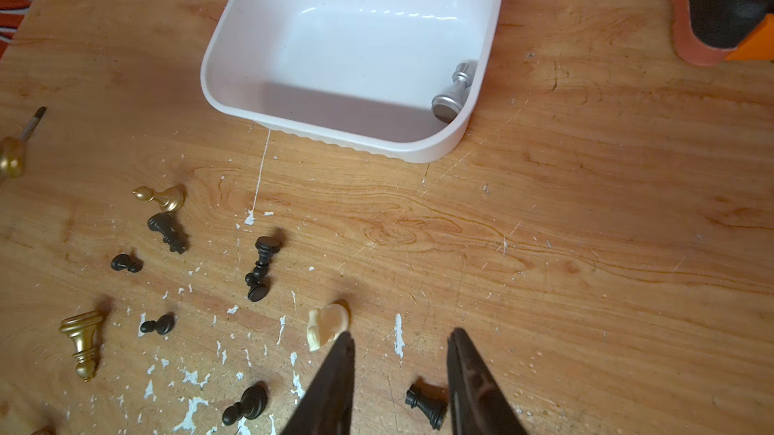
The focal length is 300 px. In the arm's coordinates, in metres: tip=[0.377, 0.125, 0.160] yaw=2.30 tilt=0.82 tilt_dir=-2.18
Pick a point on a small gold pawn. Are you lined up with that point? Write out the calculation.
Small gold pawn: at (171, 199)
Spot straight below the gripper: (450, 310)
Offset right in the image ≈ -0.281 m
Offset up in the image ≈ 0.094 m
Image right, in the arm's axes = (cos(yaw), sin(yaw)) = (cos(2.30), sin(2.30)) = (-0.666, 0.746)
Image up, in the arm's axes = (-sin(yaw), cos(yaw)) = (-0.746, -0.666)
Move = offset right × image right + offset up × image up = -0.281 × (-0.666, 0.746) + 0.094 × (-0.746, -0.666) = (0.117, -0.272) m
Goal = tip + move = (0.377, 0.125) + (0.117, -0.272) = (0.494, -0.147) m
Distance to move = √(0.117² + (-0.272)²) = 0.296 m
Lined up (within 0.02 m)? 0.296 ≥ 0.02, so no
